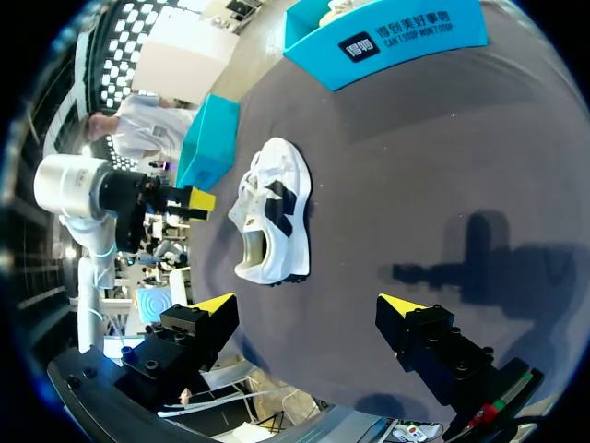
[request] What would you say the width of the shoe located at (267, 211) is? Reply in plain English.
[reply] Side to side, the width of the shoe located at (267, 211) is about 13 centimeters.
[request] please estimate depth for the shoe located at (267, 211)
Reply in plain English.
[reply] The camera sees the shoe located at (267, 211) at a depth of 31 centimeters.
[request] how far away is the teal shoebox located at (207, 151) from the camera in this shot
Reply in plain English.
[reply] From the viewpoint of this photo, the teal shoebox located at (207, 151) is 52 centimeters away.
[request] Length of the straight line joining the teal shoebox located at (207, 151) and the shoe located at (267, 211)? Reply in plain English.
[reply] The teal shoebox located at (207, 151) and the shoe located at (267, 211) are 39 centimeters apart.
